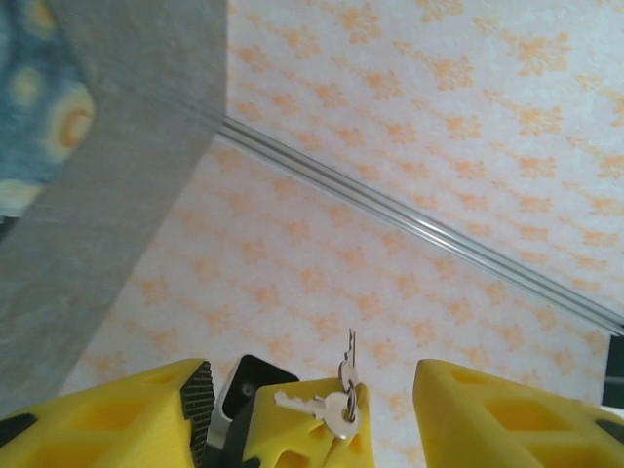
<question>what depth is pixel [408, 38] at
Options: 15 cm | 25 cm | 44 cm | 9 cm</question>
<answer>44 cm</answer>
<question>Pixel [218, 243] is how far from the camera?
Options: 166 cm | 47 cm | 71 cm | 109 cm</question>
<answer>71 cm</answer>
<question>Pixel [480, 168] — depth?
Options: 29 cm | 59 cm | 14 cm</question>
<answer>59 cm</answer>
<question>Say the depth of pixel [513, 180].
Options: 248 cm | 120 cm | 512 cm | 58 cm</question>
<answer>58 cm</answer>
<question>Distance of pixel [218, 243] relative to pixel [157, 99]?
Options: 10 cm | 15 cm | 23 cm | 34 cm</question>
<answer>34 cm</answer>
<question>What's the z-distance of pixel [555, 155] from the camera?
Options: 29 cm | 50 cm</question>
<answer>50 cm</answer>
